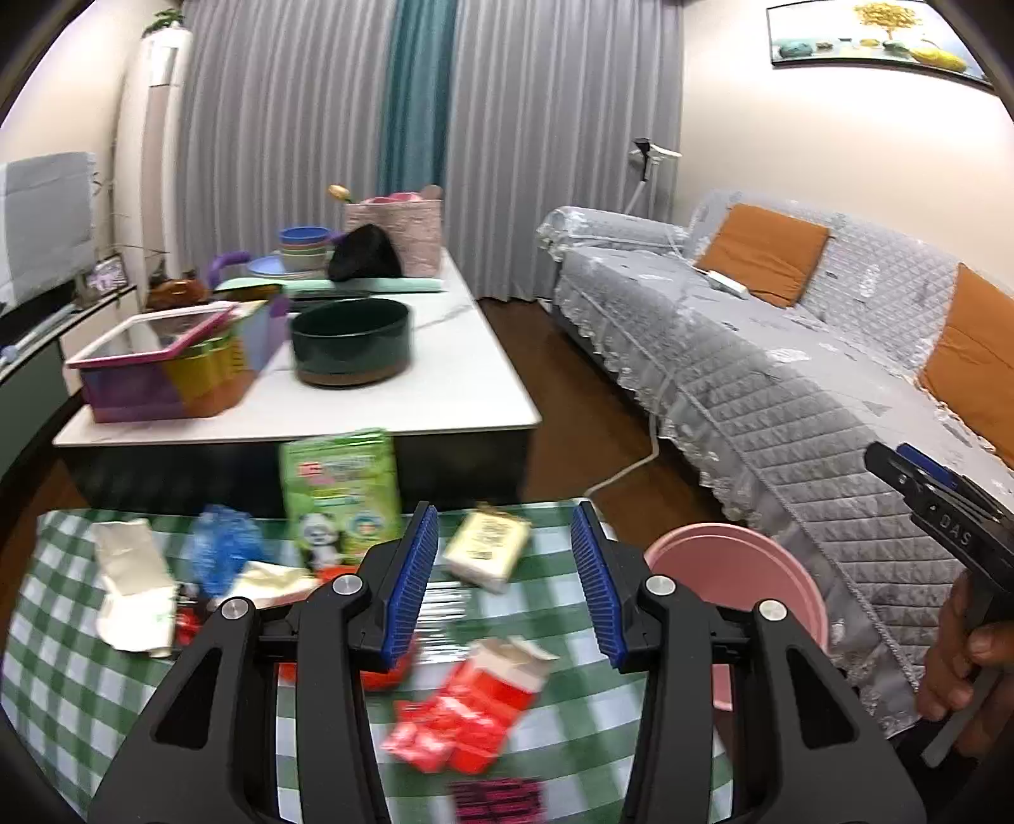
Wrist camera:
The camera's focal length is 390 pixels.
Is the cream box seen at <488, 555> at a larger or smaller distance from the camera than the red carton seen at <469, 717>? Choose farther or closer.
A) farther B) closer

A

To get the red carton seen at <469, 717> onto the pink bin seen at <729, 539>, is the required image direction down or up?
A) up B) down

A

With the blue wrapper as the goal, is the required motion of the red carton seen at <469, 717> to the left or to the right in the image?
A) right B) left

B

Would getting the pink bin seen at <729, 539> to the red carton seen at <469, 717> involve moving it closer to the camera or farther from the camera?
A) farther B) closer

B

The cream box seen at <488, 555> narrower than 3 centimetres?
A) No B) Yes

A

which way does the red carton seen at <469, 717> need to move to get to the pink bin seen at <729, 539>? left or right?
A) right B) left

A

